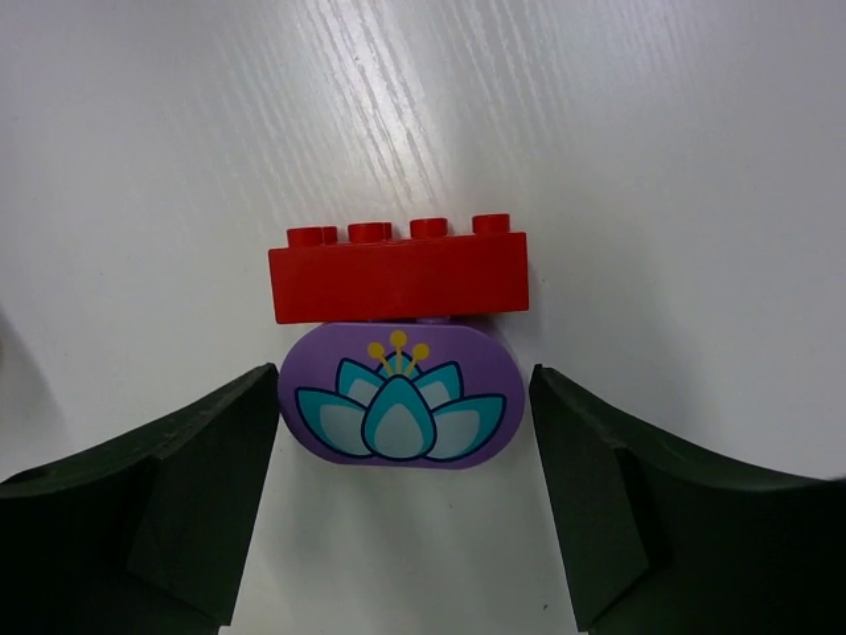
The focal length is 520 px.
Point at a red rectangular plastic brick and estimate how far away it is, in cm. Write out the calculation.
Position in the image: (397, 275)
Edges: (271, 279), (527, 261)
Apparent size = √((527 - 271)² + (279 - 261)²) = 257 px
Actual size ≈ 6.3 cm
Distance from the camera = focal length · actual size / apparent size = 520 · 6.3 / 257 = 12.7 cm
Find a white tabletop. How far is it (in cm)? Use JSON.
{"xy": [688, 146], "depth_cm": 14.3}
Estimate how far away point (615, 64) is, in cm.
14.1
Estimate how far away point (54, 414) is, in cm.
17.3
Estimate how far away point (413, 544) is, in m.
0.171
